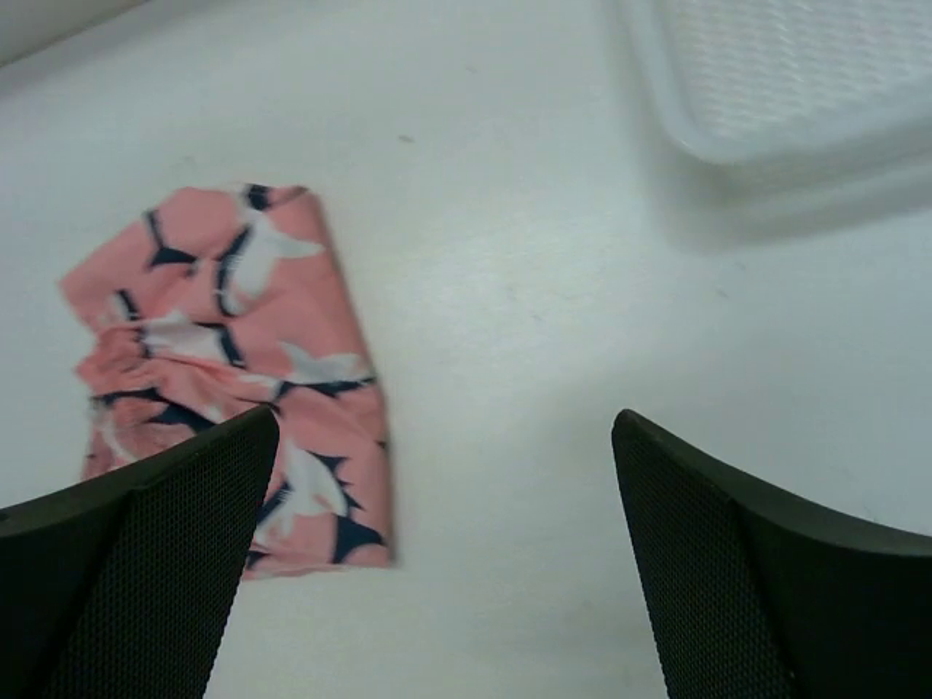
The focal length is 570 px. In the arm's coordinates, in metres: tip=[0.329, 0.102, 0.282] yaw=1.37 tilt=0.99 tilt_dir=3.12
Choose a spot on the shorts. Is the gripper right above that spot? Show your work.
Shorts: pixel (233, 364)
Going straight down, the gripper lands at: (563, 412)
Error right in the image ≈ -0.254 m
Error up in the image ≈ 0.035 m
Image right, in the arm's axes = (cos(yaw), sin(yaw)) = (cos(1.37), sin(1.37)) = (0.199, 0.980)
Image up, in the arm's axes = (-sin(yaw), cos(yaw)) = (-0.980, 0.199)
Move = error right · image right + error up · image up = -0.254 · (0.199, 0.980) + 0.035 · (-0.980, 0.199) = (-0.085, -0.242) m
Target = tip + move = (0.329, 0.102) + (-0.085, -0.242) = (0.244, -0.140) m
Length of the move = √((-0.085)² + (-0.242)²) = 0.256 m
Lined up (within 0.02 m)? 0.256 ≥ 0.02, so no
